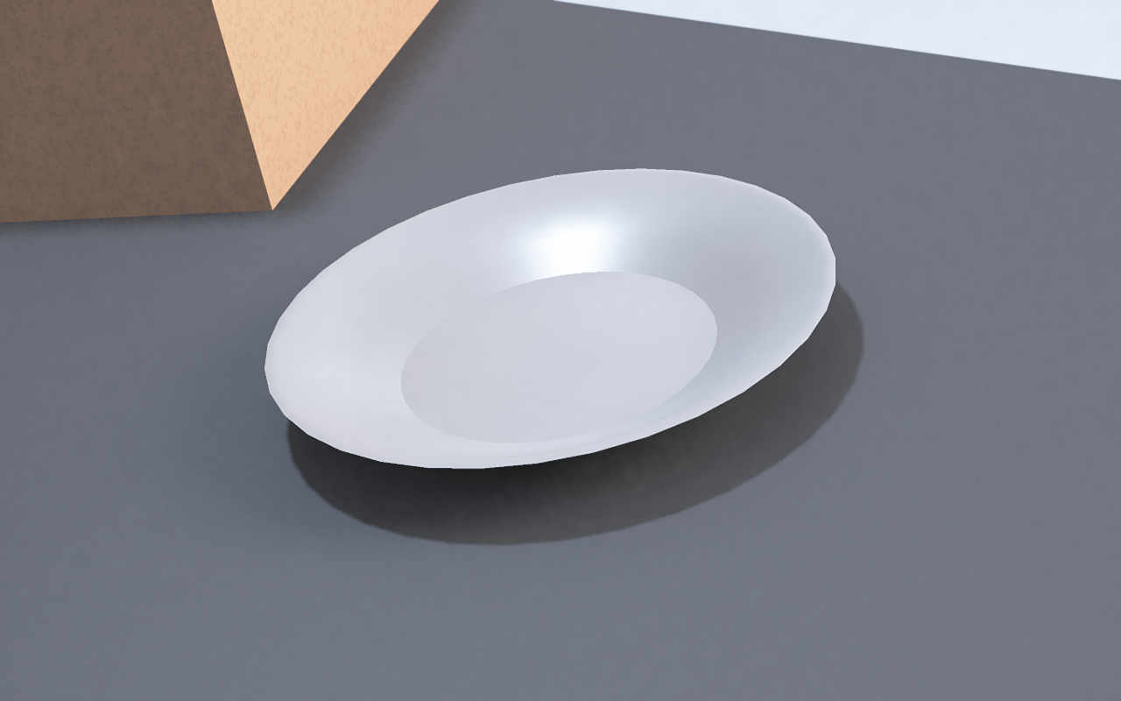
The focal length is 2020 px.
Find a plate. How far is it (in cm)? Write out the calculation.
Pixel: (550, 318)
Edges: (266, 375), (835, 261)
Size in pixels = sqrt((835 - 266)**2 + (375 - 261)**2) = 580 px
Real size ~ 16.8 cm
Distance = focal length * real size / size in pixels = 2020 * 16.8 / 580 = 58.5 cm
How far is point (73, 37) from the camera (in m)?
0.717
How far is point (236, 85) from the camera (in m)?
0.710
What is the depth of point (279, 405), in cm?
56.9
